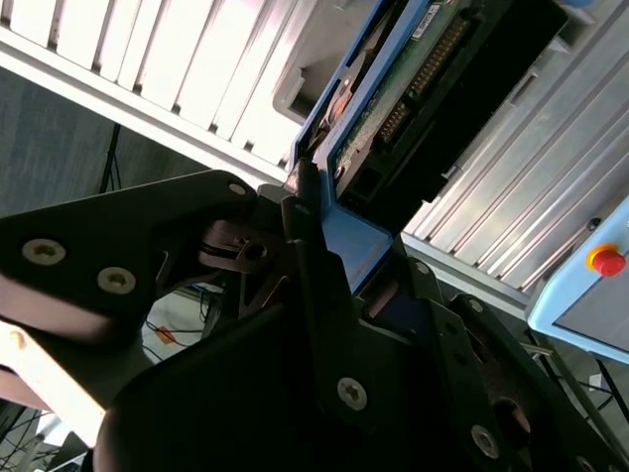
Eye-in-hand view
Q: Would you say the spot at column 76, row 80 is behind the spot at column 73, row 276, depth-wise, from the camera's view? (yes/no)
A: yes
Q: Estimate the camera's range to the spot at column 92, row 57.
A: 36.1cm
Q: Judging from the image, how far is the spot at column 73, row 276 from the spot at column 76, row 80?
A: 39.6cm
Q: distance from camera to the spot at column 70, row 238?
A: 7.2cm
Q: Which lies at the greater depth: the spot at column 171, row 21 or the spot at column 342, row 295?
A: the spot at column 171, row 21
